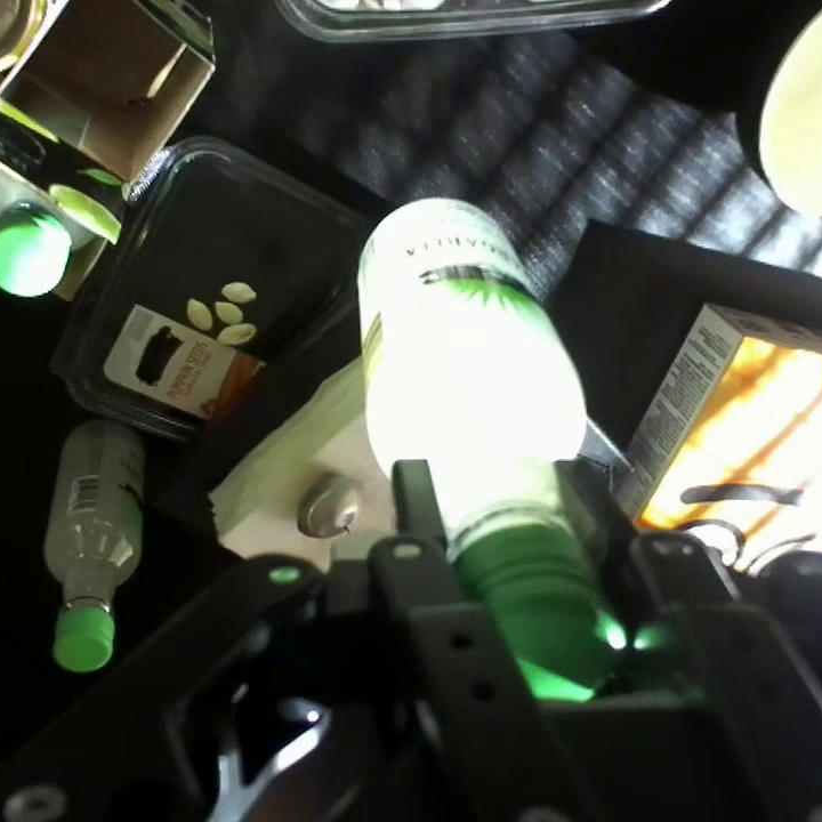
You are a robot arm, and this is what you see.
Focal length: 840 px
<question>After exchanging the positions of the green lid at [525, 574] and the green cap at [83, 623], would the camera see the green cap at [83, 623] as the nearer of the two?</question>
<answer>yes</answer>
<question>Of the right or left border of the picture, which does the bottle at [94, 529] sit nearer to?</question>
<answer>left</answer>
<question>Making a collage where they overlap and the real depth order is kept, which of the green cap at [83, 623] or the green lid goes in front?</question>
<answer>the green lid</answer>
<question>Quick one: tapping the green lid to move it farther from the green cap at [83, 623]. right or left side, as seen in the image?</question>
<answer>left</answer>
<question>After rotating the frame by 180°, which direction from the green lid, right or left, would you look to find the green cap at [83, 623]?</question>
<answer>right</answer>
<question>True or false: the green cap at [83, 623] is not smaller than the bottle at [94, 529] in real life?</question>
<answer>false</answer>
